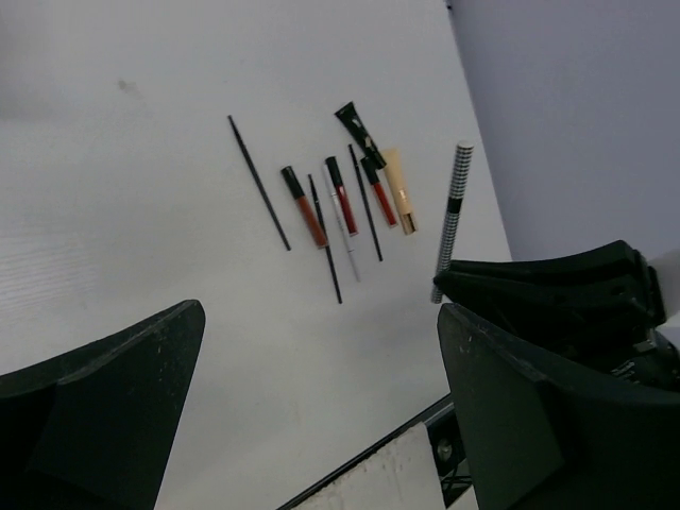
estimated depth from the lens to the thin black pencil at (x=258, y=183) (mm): 458
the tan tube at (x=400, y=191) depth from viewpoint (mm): 589
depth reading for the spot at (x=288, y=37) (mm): 521
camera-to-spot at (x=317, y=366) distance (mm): 470
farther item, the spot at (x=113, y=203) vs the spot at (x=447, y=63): spot at (x=447, y=63)
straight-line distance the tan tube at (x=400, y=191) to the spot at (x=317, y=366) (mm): 271
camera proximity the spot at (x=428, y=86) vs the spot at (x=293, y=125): spot at (x=293, y=125)
